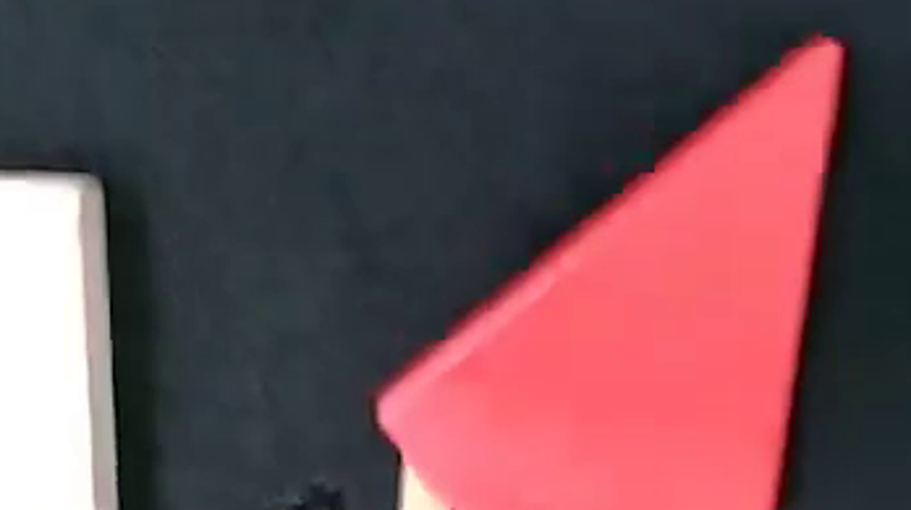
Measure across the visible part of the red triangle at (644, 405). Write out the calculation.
True size ≈ 4.4 cm
Edge pixels: (409, 370), (784, 426)
Size in pixels = sqrt((784 - 409)^2 + (426 - 370)^2) = 379 px
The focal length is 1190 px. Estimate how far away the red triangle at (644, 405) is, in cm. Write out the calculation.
Depth = focal length * true size / size in pixels = 1190 * 4.4 / 379 = 13.8 cm
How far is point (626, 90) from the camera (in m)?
0.140
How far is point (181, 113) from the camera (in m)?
0.143
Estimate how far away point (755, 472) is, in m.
0.140
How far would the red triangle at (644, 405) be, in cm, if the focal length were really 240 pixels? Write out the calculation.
Depth = focal length * true size / size in pixels = 240 * 4.4 / 379 = 2.8 cm
